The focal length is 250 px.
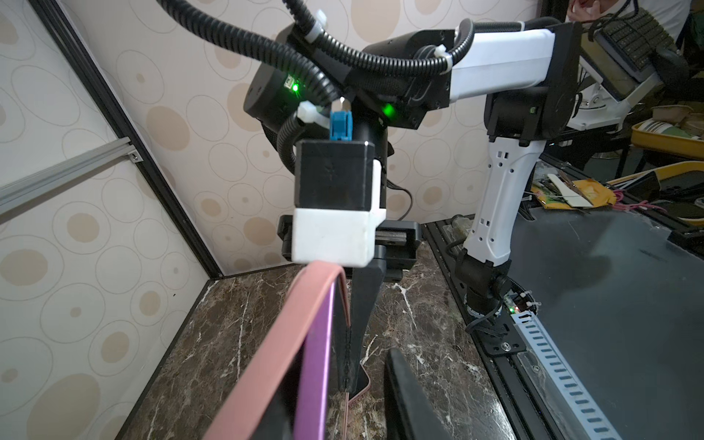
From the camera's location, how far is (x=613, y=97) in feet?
1.63

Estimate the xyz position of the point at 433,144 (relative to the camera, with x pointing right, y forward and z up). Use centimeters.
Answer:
(23.2, 67.3, 19.3)

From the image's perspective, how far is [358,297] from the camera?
0.16 m

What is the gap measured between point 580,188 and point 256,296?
1.01m

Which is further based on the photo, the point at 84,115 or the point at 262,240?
the point at 262,240

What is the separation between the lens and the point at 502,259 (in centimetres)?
42.7

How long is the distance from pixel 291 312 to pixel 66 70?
82.1cm

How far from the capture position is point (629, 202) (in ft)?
2.21

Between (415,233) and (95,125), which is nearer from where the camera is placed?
(415,233)

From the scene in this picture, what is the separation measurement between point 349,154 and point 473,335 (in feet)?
1.71

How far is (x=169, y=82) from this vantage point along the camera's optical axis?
0.59 meters

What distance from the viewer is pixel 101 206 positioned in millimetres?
556

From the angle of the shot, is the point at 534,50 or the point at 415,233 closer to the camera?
the point at 415,233

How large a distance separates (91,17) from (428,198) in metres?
0.90

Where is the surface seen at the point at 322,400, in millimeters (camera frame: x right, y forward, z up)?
(-7, 61, -42)

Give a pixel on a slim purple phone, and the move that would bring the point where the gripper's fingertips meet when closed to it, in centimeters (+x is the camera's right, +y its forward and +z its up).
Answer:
[316,362], offset (-0.8, -2.8, 1.5)

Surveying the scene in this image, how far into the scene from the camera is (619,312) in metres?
0.46

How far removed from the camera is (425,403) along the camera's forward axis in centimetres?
6.6
